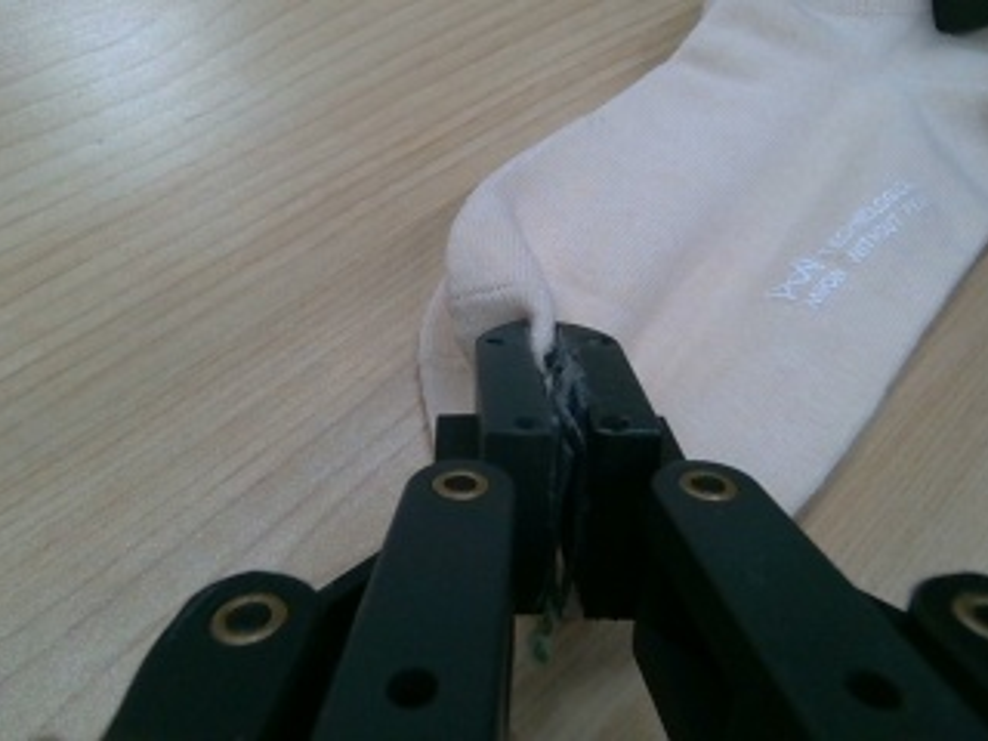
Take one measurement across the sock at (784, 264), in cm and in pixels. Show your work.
True span ≈ 8.0 cm
Opposite edges: (603, 106), (900, 366)
Span in pixels = sqrt((900 - 603)^2 + (366 - 106)^2) = 395 px
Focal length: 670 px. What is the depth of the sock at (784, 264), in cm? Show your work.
Depth = focal length * true span / span in pixels = 670 * 8.0 / 395 = 13.6 cm
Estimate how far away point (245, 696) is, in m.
0.051
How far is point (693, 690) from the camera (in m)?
0.066
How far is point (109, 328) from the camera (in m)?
0.120
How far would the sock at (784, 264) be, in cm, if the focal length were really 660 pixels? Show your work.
Depth = focal length * true span / span in pixels = 660 * 8.0 / 395 = 13.4 cm
